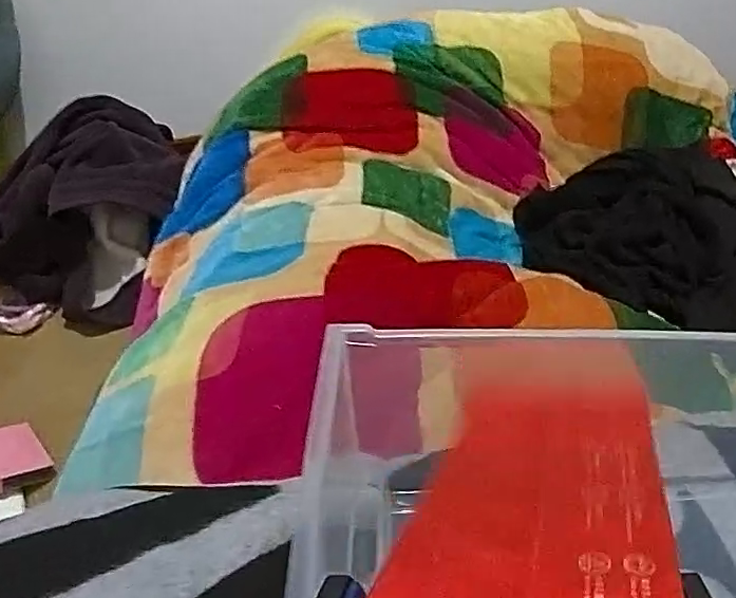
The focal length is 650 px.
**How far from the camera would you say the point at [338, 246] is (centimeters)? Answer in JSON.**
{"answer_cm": 57.6}

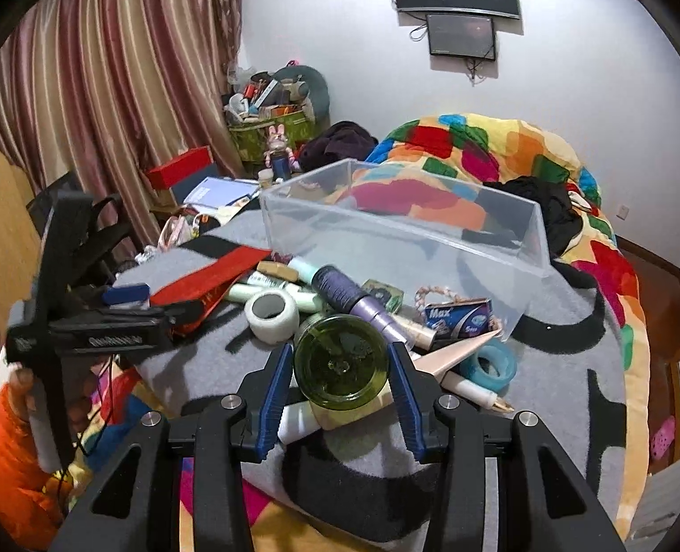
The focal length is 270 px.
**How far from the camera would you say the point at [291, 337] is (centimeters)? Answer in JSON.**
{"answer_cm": 20.0}

